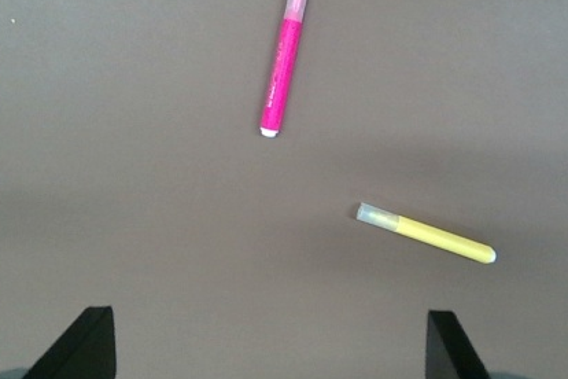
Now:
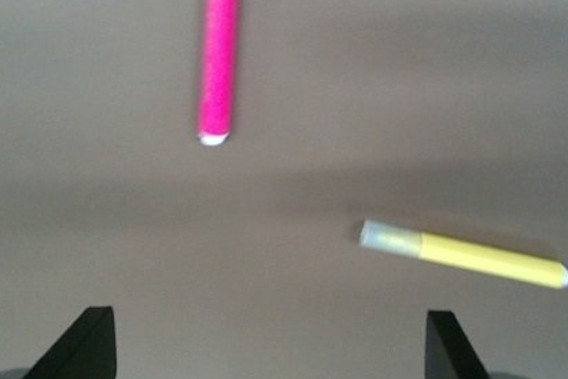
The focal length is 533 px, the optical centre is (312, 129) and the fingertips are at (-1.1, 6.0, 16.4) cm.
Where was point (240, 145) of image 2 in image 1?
[285, 139]
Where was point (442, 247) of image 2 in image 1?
[412, 226]
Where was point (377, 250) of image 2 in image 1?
[367, 223]
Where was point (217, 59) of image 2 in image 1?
[280, 80]
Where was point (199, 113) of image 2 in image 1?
[262, 114]
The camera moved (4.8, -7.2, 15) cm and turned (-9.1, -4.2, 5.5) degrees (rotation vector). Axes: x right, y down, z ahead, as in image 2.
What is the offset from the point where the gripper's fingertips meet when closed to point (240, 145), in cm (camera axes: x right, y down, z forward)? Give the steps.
Same point in image 1: (285, 139)
Lens distortion: small
With the camera's turn undone = (285, 139) rotated by (9.1, 4.2, -5.5) degrees = (321, 55)
Disparity in y = 55 − 145 = -90 px
Pixels from centre = 55 − 129 = -74 px
Depth = (focal length × move down − pixels from centre × move ahead) / disparity = (533 × (-7.2) − (-74) × 15) / (-90) = (-3837.6 − (-1110)) / (-90) = -2727.6 / (-90) = 30.3 cm
Right of the camera = (x − centre x) × depth / focal length = (240 − 312) × 30.3 / 533 = -4.1 cm
Down from the camera = (y − centre y) × depth / focal length = (145 − 129) × 30.3 / 533 = 0.9 cm
From the fingertips = (right, down, depth) − fingertips = (-4.1, 0.9, 30.3) − (-1.1, 6.0, 16.4) = (-3.0, -5.1, 13.9) cm
Between the fingers? no
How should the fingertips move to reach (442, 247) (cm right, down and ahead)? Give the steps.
Same point in image 1: (412, 226)
Lens distortion: small
With the camera's turn undone = (412, 226) rotated by (9.1, 4.2, -5.5) degrees = (456, 129)
Disparity in y = 129 − 247 = -118 px
Pixels from centre = 129 − 129 = 0 px
Depth = (focal length × move down − pixels from centre × move ahead) / disparity = (533 × (-7.2) − 0 × 15) / (-118) = (-3837.6 − 0) / (-118) = -3837.6 / (-118) = 32.5 cm
Right of the camera = (x − centre x) × depth / focal length = (442 − 312) × 32.5 / 533 = 7.9 cm
Down from the camera = (y − centre y) × depth / focal length = (247 − 129) × 32.5 / 533 = 7.2 cm
From the fingertips = (right, down, depth) − fingertips = (7.9, 7.2, 32.5) − (-1.1, 6.0, 16.4) = (9.0, 1.2, 16.1) cm
Between the fingers? no
